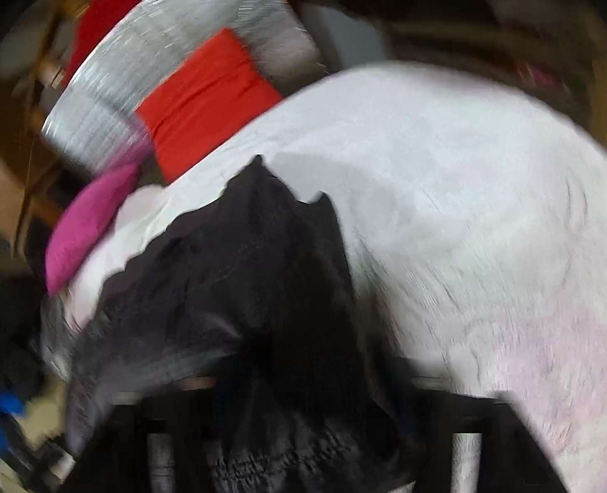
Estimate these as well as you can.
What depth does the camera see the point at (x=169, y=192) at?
53.5 centimeters.

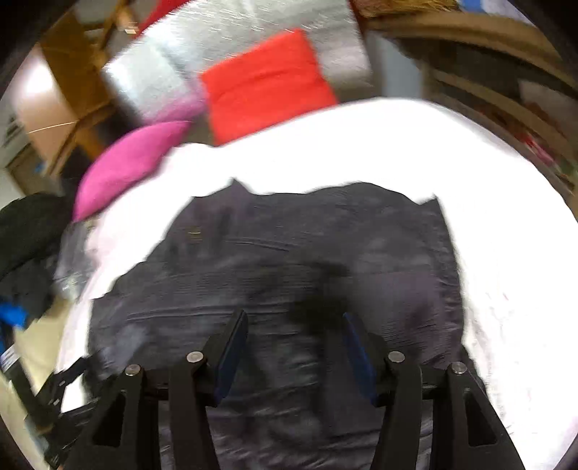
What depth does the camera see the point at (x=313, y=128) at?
40.3 centimeters.

